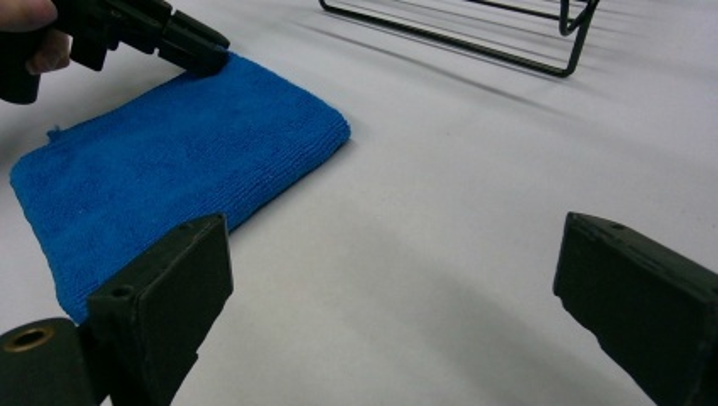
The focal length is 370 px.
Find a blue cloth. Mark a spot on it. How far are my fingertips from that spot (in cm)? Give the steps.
Where the fingertips would meet: pixel (387, 224), depth ≈ 11.2 cm
Blue cloth: pixel (200, 149), depth ≈ 20.7 cm
Ahead = object depth − fingertip depth = 20.7 − 11.2 = 9.5 cm
Right of the fingertips ≈ -9.8 cm
Down from the fingertips ≈ -3.7 cm
Distance = √(ahead² + right² + down²) = √(9.5² + (-9.8)² + (-3.7)²) = 14.1 cm
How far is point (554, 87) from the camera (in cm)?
19.6
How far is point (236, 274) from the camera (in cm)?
17.0
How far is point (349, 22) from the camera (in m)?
0.28
